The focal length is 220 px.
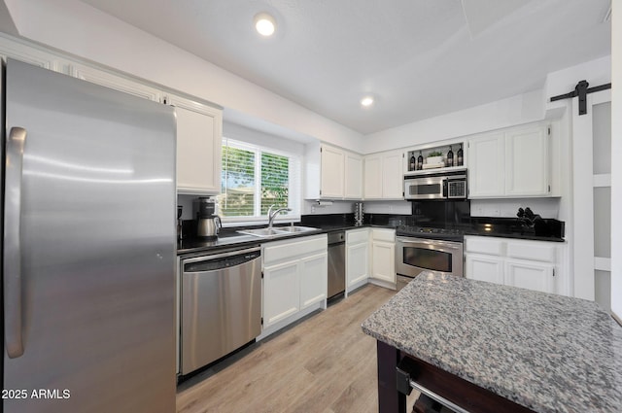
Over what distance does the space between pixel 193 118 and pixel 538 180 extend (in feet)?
11.8

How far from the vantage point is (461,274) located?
102 inches

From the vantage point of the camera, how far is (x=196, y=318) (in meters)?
1.57

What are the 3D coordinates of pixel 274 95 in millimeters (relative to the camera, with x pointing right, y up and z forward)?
(-408, 1242, 2428)

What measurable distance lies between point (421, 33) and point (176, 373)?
2.90 m

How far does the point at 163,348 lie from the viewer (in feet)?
4.03

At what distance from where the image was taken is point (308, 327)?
2289 millimetres

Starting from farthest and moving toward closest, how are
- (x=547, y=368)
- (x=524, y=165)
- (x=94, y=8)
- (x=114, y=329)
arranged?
(x=524, y=165)
(x=94, y=8)
(x=114, y=329)
(x=547, y=368)

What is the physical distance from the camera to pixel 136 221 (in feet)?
3.72

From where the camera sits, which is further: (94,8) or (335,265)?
(335,265)

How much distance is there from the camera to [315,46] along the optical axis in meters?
1.74

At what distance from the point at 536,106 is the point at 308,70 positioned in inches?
99.7

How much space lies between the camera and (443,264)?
8.95ft

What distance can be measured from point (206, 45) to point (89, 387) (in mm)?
2253

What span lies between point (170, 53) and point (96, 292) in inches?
68.9

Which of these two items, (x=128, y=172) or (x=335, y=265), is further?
(x=335, y=265)

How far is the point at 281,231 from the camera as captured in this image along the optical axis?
2752mm

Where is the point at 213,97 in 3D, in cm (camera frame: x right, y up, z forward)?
(-87, 97, 194)

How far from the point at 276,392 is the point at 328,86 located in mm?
2735

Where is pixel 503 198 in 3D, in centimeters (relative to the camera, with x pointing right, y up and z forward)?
(249, 10, 279)

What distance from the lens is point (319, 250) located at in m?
2.60

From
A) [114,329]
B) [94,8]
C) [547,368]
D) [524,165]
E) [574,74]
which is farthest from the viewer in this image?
[524,165]

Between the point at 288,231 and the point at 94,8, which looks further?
the point at 288,231
